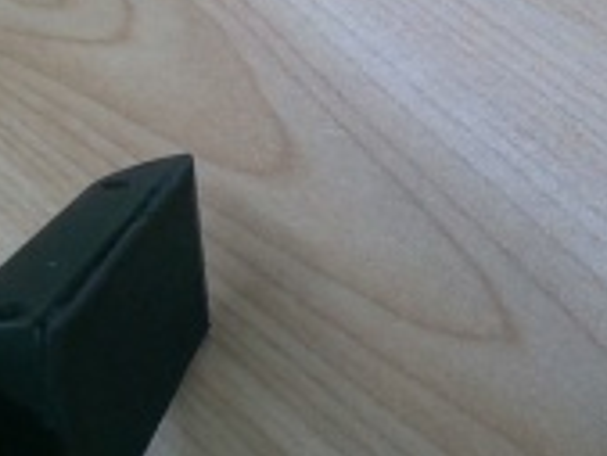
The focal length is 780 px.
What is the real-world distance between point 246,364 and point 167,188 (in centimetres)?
3.1

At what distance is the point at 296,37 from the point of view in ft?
0.40

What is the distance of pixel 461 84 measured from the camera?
0.12 metres

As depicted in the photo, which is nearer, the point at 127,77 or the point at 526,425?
the point at 526,425

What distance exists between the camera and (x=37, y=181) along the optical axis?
0.393 ft

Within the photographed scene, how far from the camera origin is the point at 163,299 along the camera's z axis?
0.08 meters

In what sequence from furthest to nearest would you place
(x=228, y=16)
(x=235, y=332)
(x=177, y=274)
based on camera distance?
(x=228, y=16) → (x=235, y=332) → (x=177, y=274)

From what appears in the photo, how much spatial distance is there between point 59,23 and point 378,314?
7.2cm

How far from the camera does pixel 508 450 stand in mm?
95

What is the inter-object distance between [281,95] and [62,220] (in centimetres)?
5.0

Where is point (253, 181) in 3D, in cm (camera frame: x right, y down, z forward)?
(-0.7, -0.7, 11.4)

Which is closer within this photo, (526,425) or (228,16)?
(526,425)

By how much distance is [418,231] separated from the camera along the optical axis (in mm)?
107

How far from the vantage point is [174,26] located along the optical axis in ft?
0.42

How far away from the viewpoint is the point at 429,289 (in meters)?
0.10

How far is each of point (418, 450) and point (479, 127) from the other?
0.151ft

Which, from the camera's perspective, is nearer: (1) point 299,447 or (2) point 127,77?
(1) point 299,447

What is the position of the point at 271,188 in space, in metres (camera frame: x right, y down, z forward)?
(-0.004, -0.006, 0.113)

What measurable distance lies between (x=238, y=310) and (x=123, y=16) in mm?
55

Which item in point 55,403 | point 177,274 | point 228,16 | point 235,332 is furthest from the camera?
point 228,16

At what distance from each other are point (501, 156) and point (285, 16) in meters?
0.04

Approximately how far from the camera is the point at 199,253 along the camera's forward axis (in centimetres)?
9.2

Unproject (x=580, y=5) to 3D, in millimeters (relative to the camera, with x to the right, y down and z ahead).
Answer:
(44, -36, 118)
